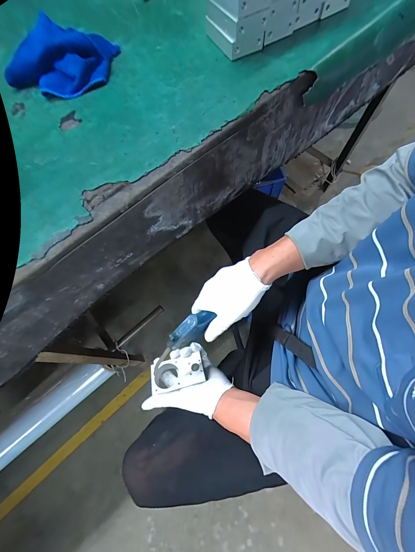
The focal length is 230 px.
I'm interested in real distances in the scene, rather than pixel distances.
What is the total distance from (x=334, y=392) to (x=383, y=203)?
257mm

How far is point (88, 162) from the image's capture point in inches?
13.27

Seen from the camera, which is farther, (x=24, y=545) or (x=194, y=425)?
(x=24, y=545)

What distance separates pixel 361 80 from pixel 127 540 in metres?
1.402

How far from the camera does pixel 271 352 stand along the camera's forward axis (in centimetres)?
41.0

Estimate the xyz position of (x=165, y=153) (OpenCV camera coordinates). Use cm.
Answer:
(-6.0, -17.5, 33.6)

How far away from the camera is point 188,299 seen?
3.414 ft

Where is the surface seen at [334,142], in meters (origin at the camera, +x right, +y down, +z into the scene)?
(0.637, -0.672, 1.199)

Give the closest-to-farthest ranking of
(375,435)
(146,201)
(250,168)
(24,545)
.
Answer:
(375,435)
(146,201)
(250,168)
(24,545)

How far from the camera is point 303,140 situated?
50.9 centimetres

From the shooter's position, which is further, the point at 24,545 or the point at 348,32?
the point at 24,545

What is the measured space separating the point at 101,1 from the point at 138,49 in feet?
0.588

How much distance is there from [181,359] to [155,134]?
15.32 inches

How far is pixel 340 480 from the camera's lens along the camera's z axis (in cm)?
23.2

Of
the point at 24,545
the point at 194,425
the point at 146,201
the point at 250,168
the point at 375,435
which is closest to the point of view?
the point at 375,435

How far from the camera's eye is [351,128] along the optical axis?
3.671 feet

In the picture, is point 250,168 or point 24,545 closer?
point 250,168

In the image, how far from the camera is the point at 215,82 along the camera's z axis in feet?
1.220

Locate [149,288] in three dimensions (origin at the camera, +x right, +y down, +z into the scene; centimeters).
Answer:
(-25.4, 5.6, 101.9)

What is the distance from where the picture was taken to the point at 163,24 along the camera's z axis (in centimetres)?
42.6

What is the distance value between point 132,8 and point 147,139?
1.112 feet

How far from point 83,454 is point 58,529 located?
198 mm

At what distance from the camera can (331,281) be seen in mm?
327
